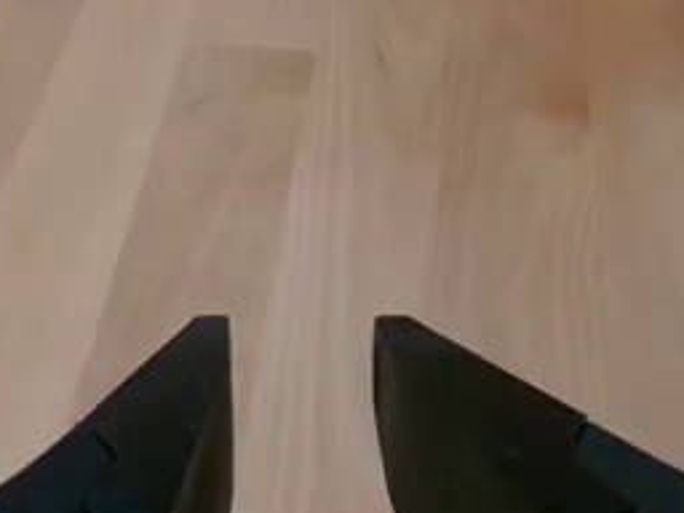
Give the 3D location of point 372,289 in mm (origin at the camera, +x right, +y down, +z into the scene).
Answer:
(8, 9, 254)

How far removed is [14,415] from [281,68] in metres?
0.15

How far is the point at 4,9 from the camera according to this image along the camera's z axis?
32.1 centimetres

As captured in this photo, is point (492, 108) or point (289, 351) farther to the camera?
point (492, 108)

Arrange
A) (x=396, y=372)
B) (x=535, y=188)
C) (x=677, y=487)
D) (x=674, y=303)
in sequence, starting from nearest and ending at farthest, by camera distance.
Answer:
(x=677, y=487), (x=396, y=372), (x=674, y=303), (x=535, y=188)

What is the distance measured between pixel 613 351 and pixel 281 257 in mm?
95

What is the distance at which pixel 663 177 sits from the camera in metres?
0.28

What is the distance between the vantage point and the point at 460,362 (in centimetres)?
9.4

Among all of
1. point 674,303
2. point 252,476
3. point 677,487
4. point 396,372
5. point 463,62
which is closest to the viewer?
point 677,487

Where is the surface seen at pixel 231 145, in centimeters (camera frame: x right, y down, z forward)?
(-3.7, -3.7, 28.4)

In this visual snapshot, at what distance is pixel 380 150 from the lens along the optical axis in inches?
11.15

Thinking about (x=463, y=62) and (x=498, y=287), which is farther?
(x=463, y=62)

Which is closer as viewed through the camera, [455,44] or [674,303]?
[674,303]

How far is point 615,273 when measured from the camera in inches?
10.21

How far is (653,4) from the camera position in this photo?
32.5 cm

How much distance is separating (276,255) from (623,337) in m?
0.10

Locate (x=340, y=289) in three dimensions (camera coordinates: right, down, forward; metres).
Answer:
(-0.001, 0.009, 0.254)

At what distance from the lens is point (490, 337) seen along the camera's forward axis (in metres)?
0.25

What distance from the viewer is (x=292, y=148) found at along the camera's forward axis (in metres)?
0.28

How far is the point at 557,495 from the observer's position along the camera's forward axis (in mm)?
67

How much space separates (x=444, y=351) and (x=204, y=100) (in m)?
0.22
